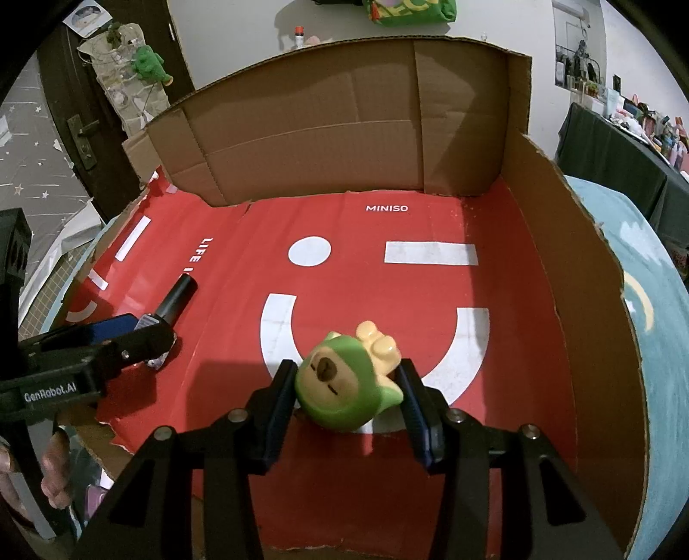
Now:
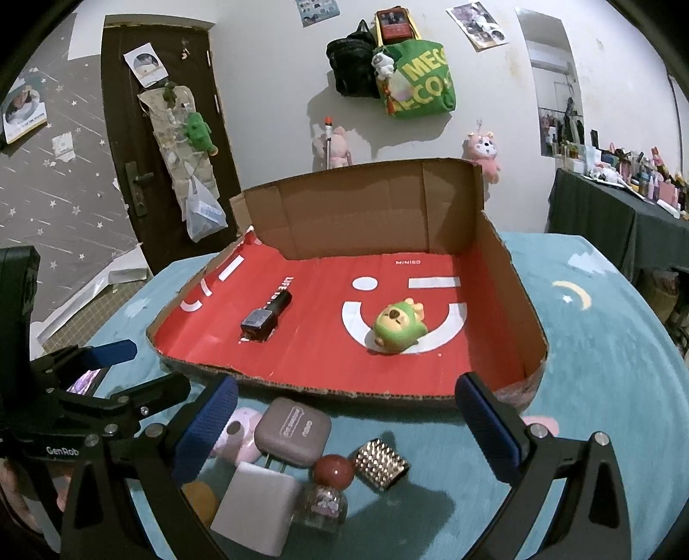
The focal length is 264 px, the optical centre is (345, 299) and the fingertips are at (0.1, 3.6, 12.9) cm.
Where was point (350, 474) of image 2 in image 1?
out of view
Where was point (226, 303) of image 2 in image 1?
[123, 297]
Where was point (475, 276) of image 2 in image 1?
[504, 247]
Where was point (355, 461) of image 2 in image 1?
out of view
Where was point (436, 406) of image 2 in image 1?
out of view
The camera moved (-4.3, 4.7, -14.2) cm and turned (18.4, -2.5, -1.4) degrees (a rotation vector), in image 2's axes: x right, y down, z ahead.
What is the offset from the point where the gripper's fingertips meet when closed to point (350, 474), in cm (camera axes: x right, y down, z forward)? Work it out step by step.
Match in image 1: out of view, so can't triangulate
Depth ≈ 13.8 cm
Right of the camera ≈ 0.3 cm
Down from the camera ≈ 10.9 cm
Offset = (right, down, depth) - fingertips = (0.3, 10.9, 13.8) - (0.1, 3.6, 12.9) = (0.2, 7.3, 0.9) cm
If I closed now, would that point be between the fingertips? no
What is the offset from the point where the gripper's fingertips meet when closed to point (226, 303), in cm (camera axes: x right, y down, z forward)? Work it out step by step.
Match in image 1: (123, 297)
Lens distortion: too large to triangulate
Depth ≈ 33.0 cm
Right of the camera ≈ -16.0 cm
Down from the camera ≈ 0.6 cm
Offset = (right, down, depth) - fingertips = (-16.0, 0.6, 33.0) - (0.1, 3.6, 12.9) = (-16.1, -3.0, 20.1) cm
If I closed now, would that point be between the fingertips? no
